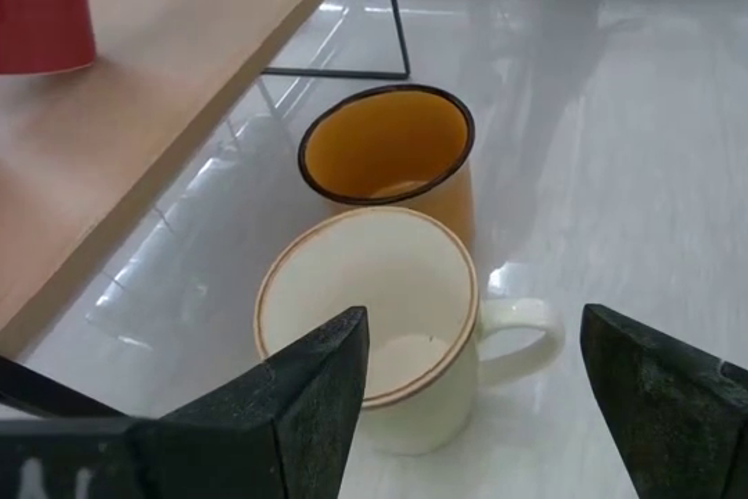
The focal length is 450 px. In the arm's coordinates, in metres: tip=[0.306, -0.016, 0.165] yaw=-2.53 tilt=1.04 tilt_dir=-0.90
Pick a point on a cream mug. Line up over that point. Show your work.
Cream mug: at (380, 258)
Spot straight below the gripper: (485, 491)
Offset right in the picture ≈ -0.041 m
Offset up in the picture ≈ 0.070 m
Picture right, in the arm's axes = (cos(yaw), sin(yaw)) = (cos(-2.53), sin(-2.53)) = (-0.819, -0.574)
Picture up, in the arm's axes = (-sin(yaw), cos(yaw)) = (0.574, -0.819)
Move = offset right × picture right + offset up × picture up = -0.041 × (-0.819, -0.574) + 0.070 × (0.574, -0.819) = (0.074, -0.034) m
Goal = tip + move = (0.306, -0.016) + (0.074, -0.034) = (0.380, -0.050) m
Distance to move = √(0.074² + (-0.034)²) = 0.081 m
Lined up already (within 0.02 m)? 0.081 ≥ 0.02, so no
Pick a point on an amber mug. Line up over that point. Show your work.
Amber mug: at (385, 146)
Spot straight below the gripper: (485, 491)
Offset right in the picture ≈ -0.059 m
Offset up in the picture ≈ 0.222 m
Picture right, in the arm's axes = (cos(yaw), sin(yaw)) = (cos(-2.53), sin(-2.53)) = (-0.819, -0.574)
Picture up, in the arm's axes = (-sin(yaw), cos(yaw)) = (0.574, -0.819)
Move = offset right × picture right + offset up × picture up = -0.059 × (-0.819, -0.574) + 0.222 × (0.574, -0.819) = (0.176, -0.148) m
Goal = tip + move = (0.306, -0.016) + (0.176, -0.148) = (0.482, -0.164) m
Distance to move = √(0.176² + (-0.148)²) = 0.230 m
Lined up already (within 0.02 m)? 0.230 ≥ 0.02, so no
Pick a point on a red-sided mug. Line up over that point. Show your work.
Red-sided mug: at (40, 40)
Spot straight below the gripper: (485, 491)
Offset right in the picture ≈ -0.232 m
Offset up in the picture ≈ 0.195 m
Picture right, in the arm's axes = (cos(yaw), sin(yaw)) = (cos(-2.53), sin(-2.53)) = (-0.819, -0.574)
Picture up, in the arm's axes = (-sin(yaw), cos(yaw)) = (0.574, -0.819)
Move = offset right × picture right + offset up × picture up = -0.232 × (-0.819, -0.574) + 0.195 × (0.574, -0.819) = (0.302, -0.027) m
Goal = tip + move = (0.306, -0.016) + (0.302, -0.027) = (0.608, -0.043) m
Distance to move = √(0.302² + (-0.027)²) = 0.303 m
Lined up already (within 0.02 m)? 0.303 ≥ 0.02, so no
